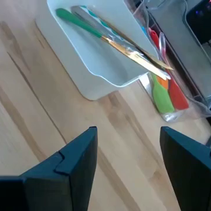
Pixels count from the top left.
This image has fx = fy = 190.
Along the tool axis, the green-handled utensil at (82, 23) sits beyond the tool tip by 272 millimeters.
For a straight-on approach to the green-handled utensil at (82, 23), shift the end effector 69 millimeters to the left and 70 millimeters up.
The left-right offset of the white dish at (104, 70) with respect to the end effector is 32 millimeters to the left.
